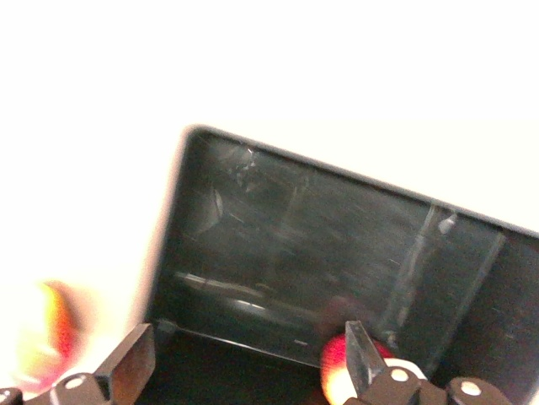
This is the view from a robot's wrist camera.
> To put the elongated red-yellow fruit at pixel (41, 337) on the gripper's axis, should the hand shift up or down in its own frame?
down
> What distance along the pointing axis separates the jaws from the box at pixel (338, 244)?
16.6 cm
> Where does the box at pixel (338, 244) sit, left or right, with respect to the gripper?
right
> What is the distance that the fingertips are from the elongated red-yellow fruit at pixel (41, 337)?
28.3 cm
